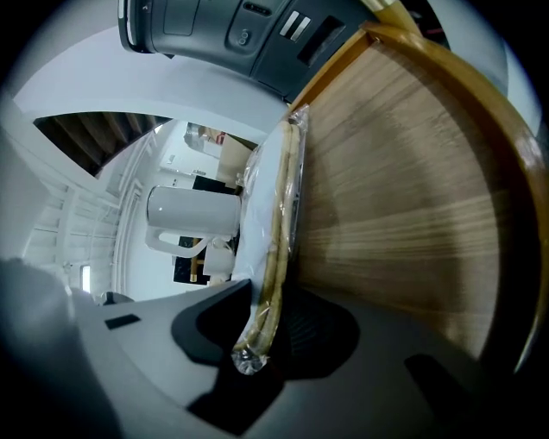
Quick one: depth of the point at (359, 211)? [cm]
Somewhere near 6.9cm.
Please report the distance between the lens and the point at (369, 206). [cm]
I'd estimate 6.4cm.
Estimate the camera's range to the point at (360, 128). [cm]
7.0cm.
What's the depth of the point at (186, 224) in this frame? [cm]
It's 30.2cm away.
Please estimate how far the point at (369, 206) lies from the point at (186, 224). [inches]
Approximately 14.6in.
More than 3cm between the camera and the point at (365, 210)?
yes
